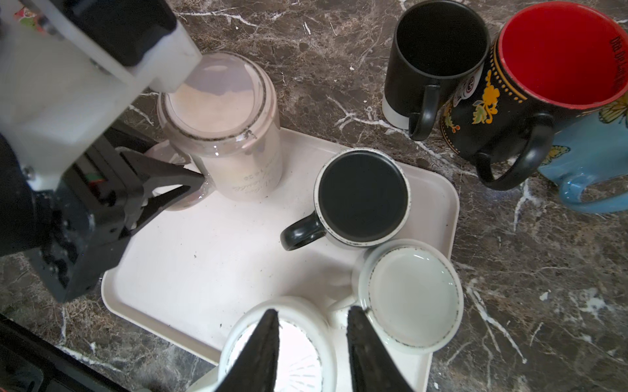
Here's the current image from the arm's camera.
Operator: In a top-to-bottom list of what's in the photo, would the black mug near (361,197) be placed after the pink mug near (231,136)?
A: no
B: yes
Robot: B
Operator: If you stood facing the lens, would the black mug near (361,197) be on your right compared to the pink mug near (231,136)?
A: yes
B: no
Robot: B
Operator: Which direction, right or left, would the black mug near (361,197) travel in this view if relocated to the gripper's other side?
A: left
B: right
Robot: A
